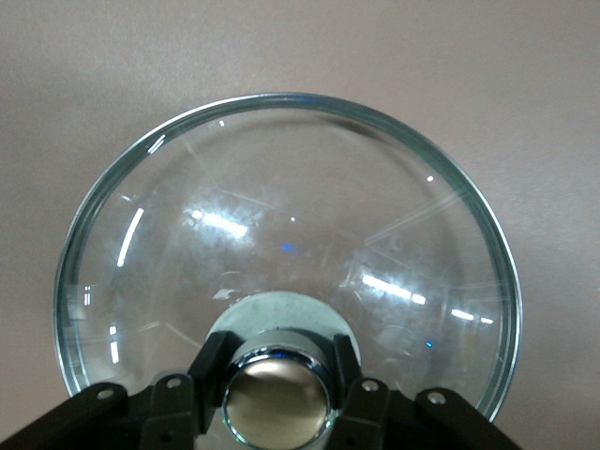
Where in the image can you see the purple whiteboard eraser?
I can't see the purple whiteboard eraser here.
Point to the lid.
282,207
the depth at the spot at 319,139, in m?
0.197 m.
